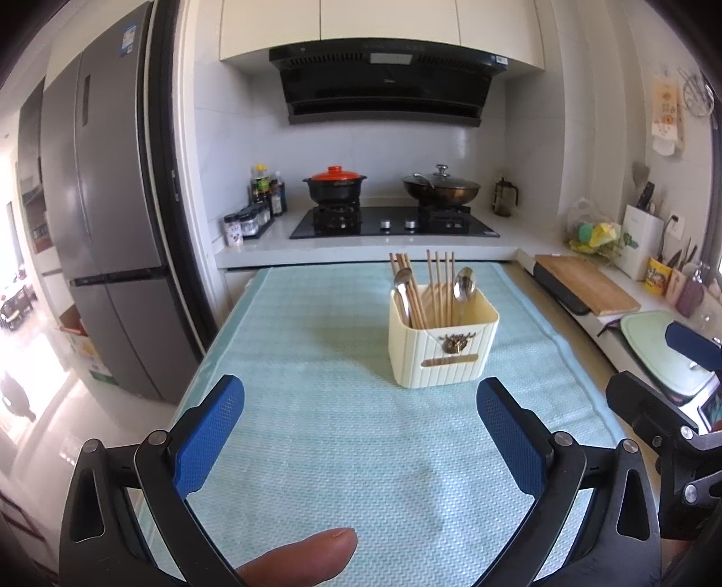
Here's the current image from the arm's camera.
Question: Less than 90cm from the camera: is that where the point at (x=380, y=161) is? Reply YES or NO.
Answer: NO

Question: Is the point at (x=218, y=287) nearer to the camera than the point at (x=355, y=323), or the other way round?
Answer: the point at (x=355, y=323)

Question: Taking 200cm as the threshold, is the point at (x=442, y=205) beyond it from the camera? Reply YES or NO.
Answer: NO

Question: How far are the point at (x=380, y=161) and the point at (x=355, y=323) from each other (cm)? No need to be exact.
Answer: 93cm

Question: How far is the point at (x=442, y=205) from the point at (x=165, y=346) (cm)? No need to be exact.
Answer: 125cm

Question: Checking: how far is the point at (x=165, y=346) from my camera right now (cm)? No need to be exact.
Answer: 96cm

